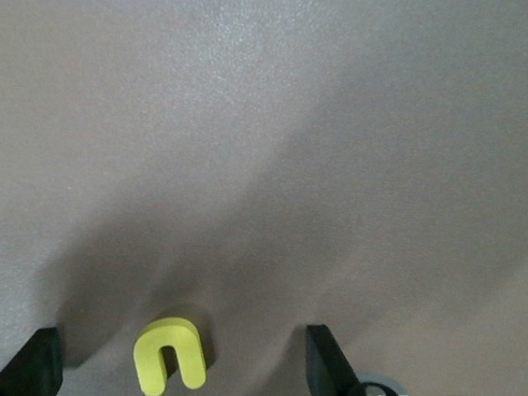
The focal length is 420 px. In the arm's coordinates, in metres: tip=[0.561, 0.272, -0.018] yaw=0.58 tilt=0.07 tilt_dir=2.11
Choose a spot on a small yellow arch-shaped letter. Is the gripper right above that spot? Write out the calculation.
Small yellow arch-shaped letter: at (172, 334)
Spot straight below the gripper: (184, 331)
Offset right in the picture ~ -0.003 m
Offset up in the picture ~ 0.009 m
Picture right, in the arm's axes = (cos(yaw), sin(yaw)) = (cos(0.58), sin(0.58)) = (0.836, 0.548)
Picture up, in the arm's axes = (-sin(yaw), cos(yaw)) = (-0.548, 0.836)
Move = offset right * picture right + offset up * picture up = -0.003 * (0.836, 0.548) + 0.009 * (-0.548, 0.836) = (-0.007, 0.006) m
New position = tip + move = (0.561, 0.272) + (-0.007, 0.006) = (0.554, 0.278) m
Distance to move = sqrt((-0.007)**2 + 0.006**2) = 0.009 m
Lined up (within 0.02 m)? 0.009 < 0.02, so yes
